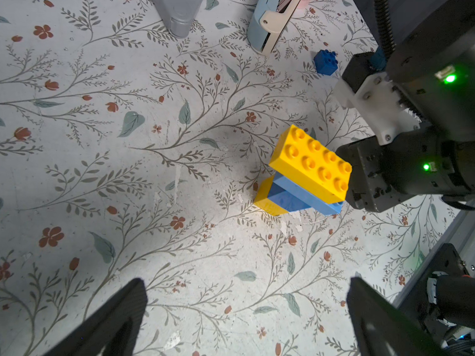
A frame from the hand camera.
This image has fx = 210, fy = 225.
What move do the gripper fingers need, in their own frame, to reach the yellow toy block located at [302, 160] (centimetres)?
Answer:
4.4 cm right, 2.1 cm up and 8.3 cm forward
Going 20 cm along the direction the fingers point: short of the blue block located at [294, 189] still? (yes/no)
Answer:
No
Is the blue block located at [294, 189] sitting left or right of the fingertips?
Answer:
Right
